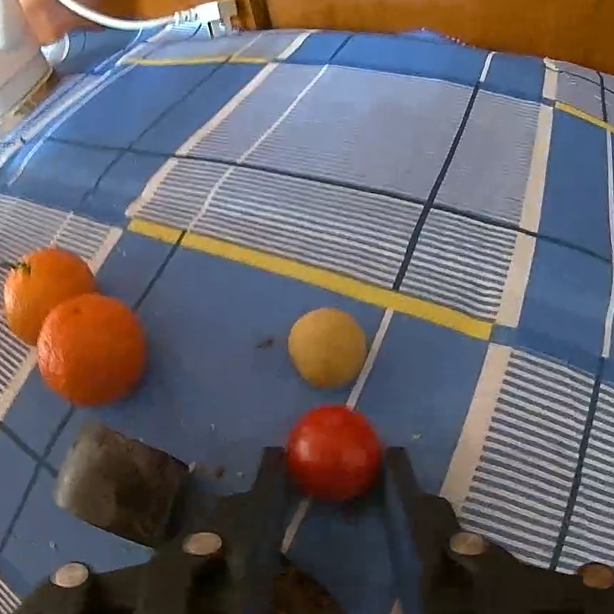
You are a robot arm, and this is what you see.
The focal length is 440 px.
I'm curious, is the small yellow fruit @ (325, 341) narrower than 4 centimeters? yes
Does the cherry tomato @ (333, 444) measure less than 5.4 centimeters in width? yes
Camera directions only: what left/right, up/down and forward/back move takes the cherry tomato @ (333, 444) to the small yellow fruit @ (325, 341)? I need it in cm. left by 0.2 centimeters, up by 2.6 centimeters, forward by 2.0 centimeters
